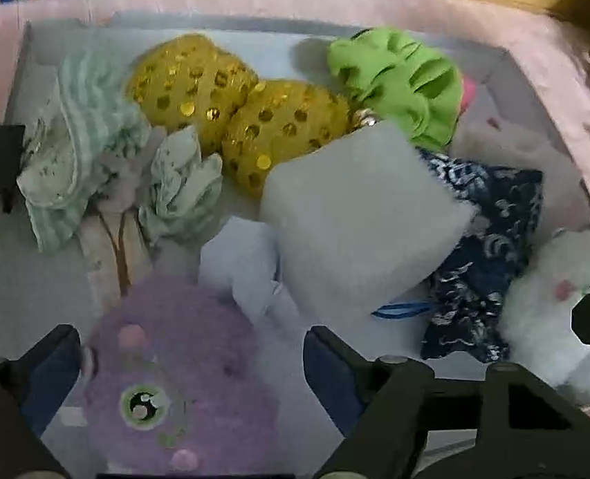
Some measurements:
Looking through the camera, point (278, 244) is about 18.7 cm away.
Along the camera's viewing axis, point (12, 47) is 24.3 cm out.
The distance between the camera and point (247, 6) comes out to 31.3 cm.
In the comparison between point (512, 9) and point (12, 337), the closer to the camera is point (12, 337).
The estimated depth of point (112, 370) from the camera is 15.4 cm.
The estimated depth of point (101, 385) from the camera is 15.2 cm.
